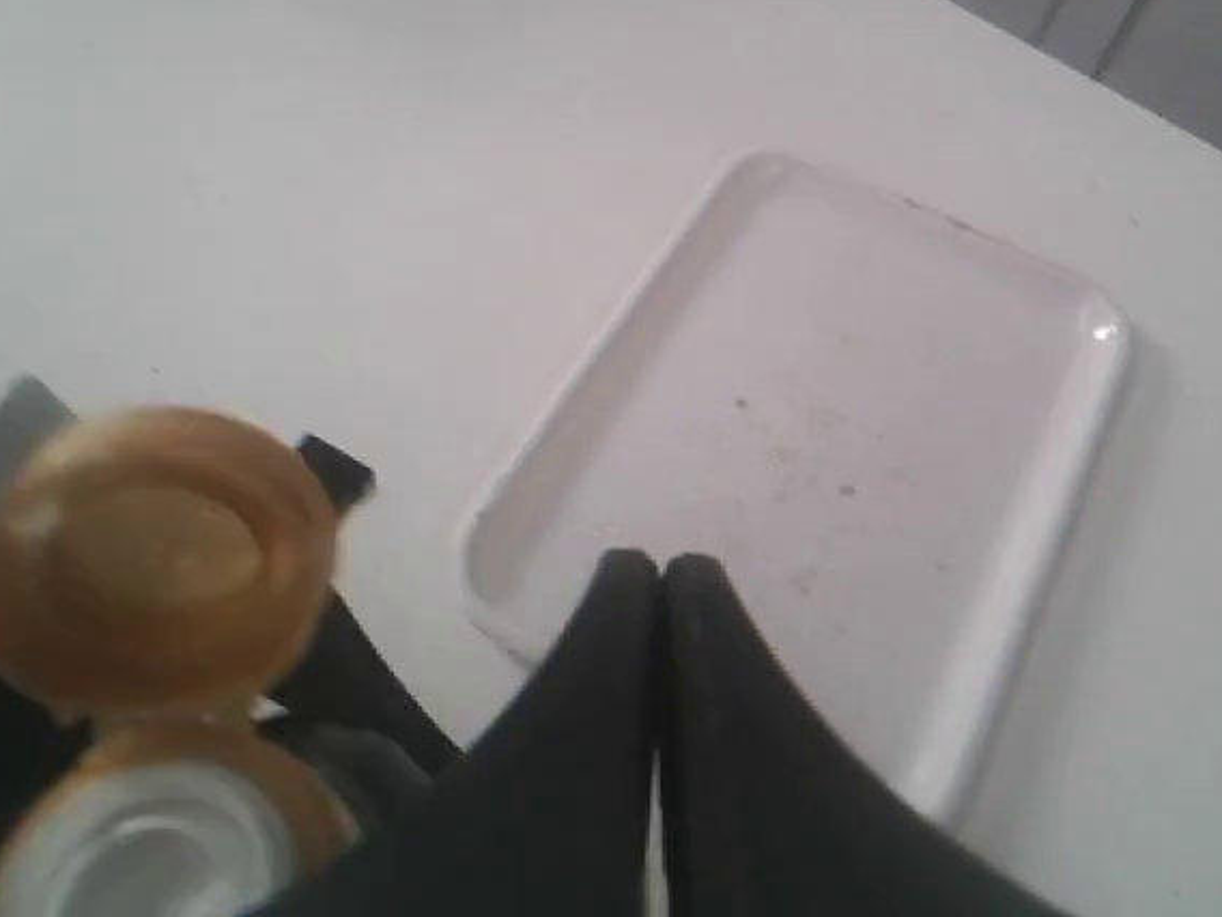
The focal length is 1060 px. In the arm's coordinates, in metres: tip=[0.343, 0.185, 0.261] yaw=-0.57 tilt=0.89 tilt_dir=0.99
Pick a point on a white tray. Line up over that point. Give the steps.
White tray: pixel (846, 394)
Where the gripper would land: (620, 867)
Gap right in the picture: about 0.088 m
Gap up in the picture: about 0.176 m
Picture right, in the arm's axes = (cos(yaw), sin(yaw)) = (cos(-0.57), sin(-0.57)) = (0.842, -0.540)
Picture up, in the arm's axes = (-sin(yaw), cos(yaw)) = (0.540, 0.842)
Move = gap right * picture right + gap up * picture up = 0.088 * (0.842, -0.540) + 0.176 * (0.540, 0.842) = (0.169, 0.101) m
Target = tip + move = (0.343, 0.185) + (0.169, 0.101) = (0.512, 0.286) m
Length of the move = sqrt(0.169^2 + 0.101^2) = 0.197 m
Already lined up (within 0.02 m)? 0.197 >= 0.02, so no
